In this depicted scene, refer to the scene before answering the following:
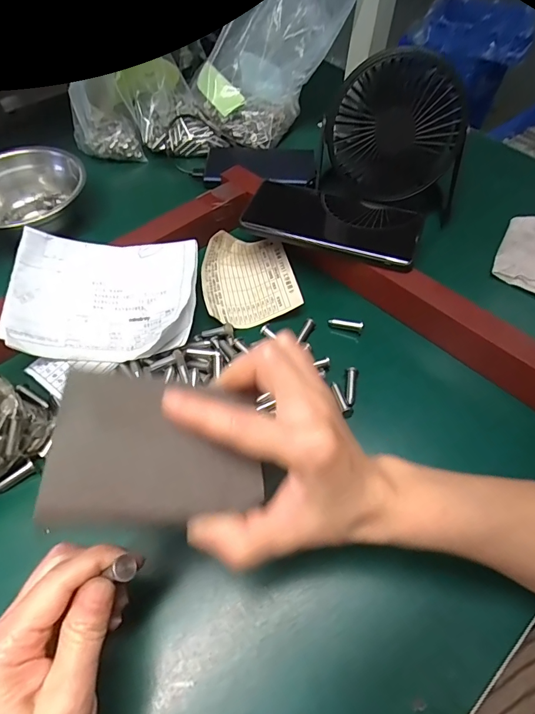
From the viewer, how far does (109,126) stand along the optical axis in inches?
19.57

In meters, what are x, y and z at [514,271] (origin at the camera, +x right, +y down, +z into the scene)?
(0.242, -0.084, 0.407)

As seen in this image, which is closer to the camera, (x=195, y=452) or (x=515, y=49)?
(x=195, y=452)

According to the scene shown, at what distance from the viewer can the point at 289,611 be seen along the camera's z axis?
249 mm

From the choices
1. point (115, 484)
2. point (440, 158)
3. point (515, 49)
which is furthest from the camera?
point (515, 49)

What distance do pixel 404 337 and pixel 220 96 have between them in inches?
14.56

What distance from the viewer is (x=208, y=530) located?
18.8cm

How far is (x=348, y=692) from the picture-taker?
0.226 meters

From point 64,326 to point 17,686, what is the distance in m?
0.236

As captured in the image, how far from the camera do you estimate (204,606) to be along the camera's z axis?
25.0 cm

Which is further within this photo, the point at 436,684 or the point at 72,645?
the point at 436,684

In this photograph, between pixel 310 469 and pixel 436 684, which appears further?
pixel 436 684

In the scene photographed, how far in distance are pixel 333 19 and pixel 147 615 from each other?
57.5cm

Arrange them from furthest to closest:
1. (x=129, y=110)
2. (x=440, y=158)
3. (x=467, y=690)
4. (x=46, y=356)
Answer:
(x=129, y=110) → (x=440, y=158) → (x=46, y=356) → (x=467, y=690)

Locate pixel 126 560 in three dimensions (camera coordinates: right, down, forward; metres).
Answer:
(-0.067, 0.097, 0.198)

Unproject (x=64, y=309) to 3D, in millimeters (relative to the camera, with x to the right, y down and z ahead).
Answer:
(-165, -39, 339)

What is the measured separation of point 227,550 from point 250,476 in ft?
0.116

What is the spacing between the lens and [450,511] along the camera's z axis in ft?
0.726

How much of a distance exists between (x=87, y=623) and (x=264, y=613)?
0.345 ft

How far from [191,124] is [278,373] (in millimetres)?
426

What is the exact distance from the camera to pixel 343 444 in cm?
20.6

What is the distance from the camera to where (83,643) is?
18.5 centimetres

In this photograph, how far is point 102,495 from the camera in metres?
0.177
